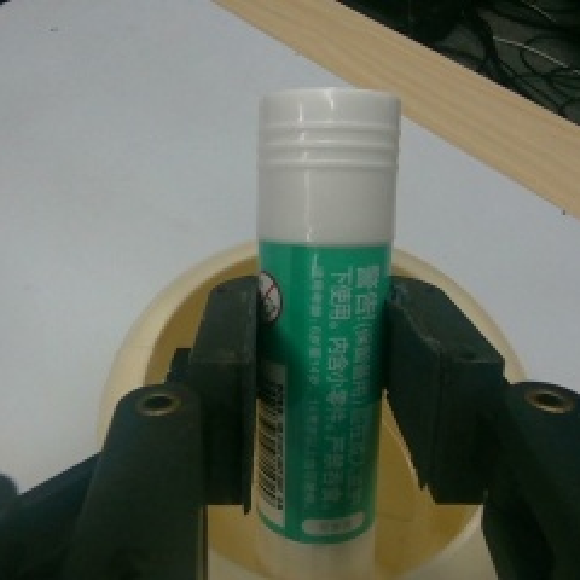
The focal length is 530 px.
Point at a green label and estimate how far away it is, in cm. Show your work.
Position in the image: (322, 283)
Edges: (320, 542), (324, 247)
Span in the image = sqrt((324 - 320)^2 + (542 - 247)^2) = 295 px
Actual span ≈ 5.3 cm
Distance = focal length * actual span / span in the image = 530 * 5.3 / 295 = 9.5 cm
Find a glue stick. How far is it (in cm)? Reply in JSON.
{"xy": [329, 126], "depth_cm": 8.3}
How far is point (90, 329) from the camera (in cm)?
23.7
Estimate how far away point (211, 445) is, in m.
0.074
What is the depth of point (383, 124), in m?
0.086
